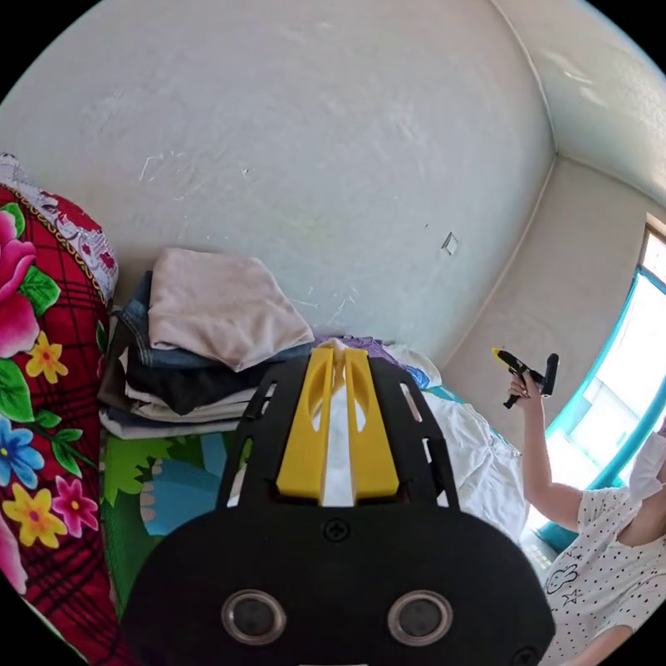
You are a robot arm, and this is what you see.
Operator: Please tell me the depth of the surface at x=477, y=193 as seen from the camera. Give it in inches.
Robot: Looks like 48.1 in.
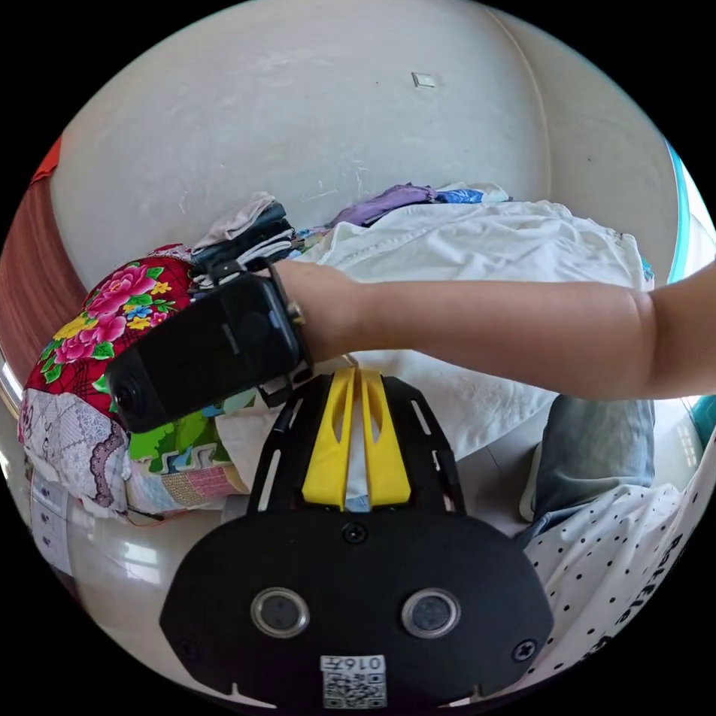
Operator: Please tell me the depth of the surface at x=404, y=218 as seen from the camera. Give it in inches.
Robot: Looks like 27.2 in.
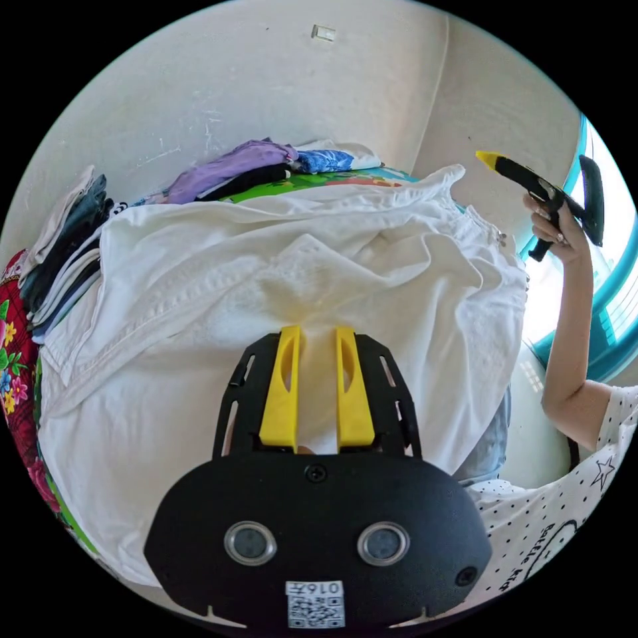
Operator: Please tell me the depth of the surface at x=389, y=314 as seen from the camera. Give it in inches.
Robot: Looks like 8.7 in.
